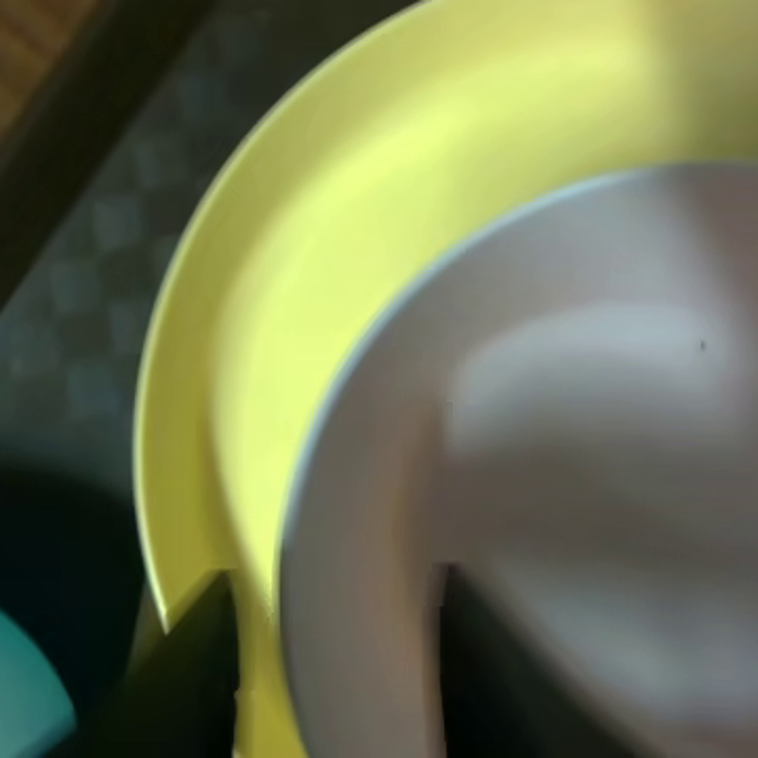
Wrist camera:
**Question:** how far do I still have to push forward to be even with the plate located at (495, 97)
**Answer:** Looks like 0.080 m.

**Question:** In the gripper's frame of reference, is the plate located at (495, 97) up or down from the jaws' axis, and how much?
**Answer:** 0.065 m up relative to the gripper axis.

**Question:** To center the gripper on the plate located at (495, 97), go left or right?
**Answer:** Right!

